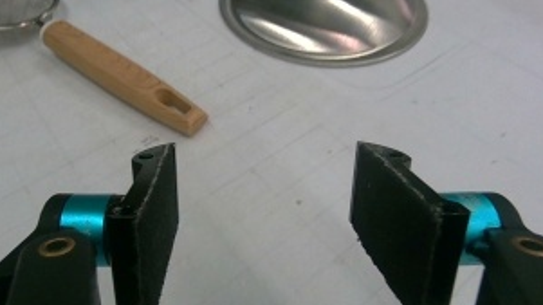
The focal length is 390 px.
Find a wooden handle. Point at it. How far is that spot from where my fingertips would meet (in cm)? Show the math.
Where the fingertips would meet: at (255, 181), depth ≈ 11.2 cm
Wooden handle: at (109, 69), depth ≈ 22.1 cm
Forward = object depth − fingertip depth = 22.1 − 11.2 = 10.9 cm
Right of the fingertips ≈ -7.4 cm
Down from the fingertips ≈ -5.7 cm
Distance = √(forward² + right² + down²) = √(10.9² + (-7.4)² + (-5.7)²) = 14.4 cm
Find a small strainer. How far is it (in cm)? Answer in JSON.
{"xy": [0, 8], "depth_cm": 29.3}
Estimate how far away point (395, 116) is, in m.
0.217
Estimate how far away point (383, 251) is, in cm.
9.1
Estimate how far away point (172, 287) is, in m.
0.161
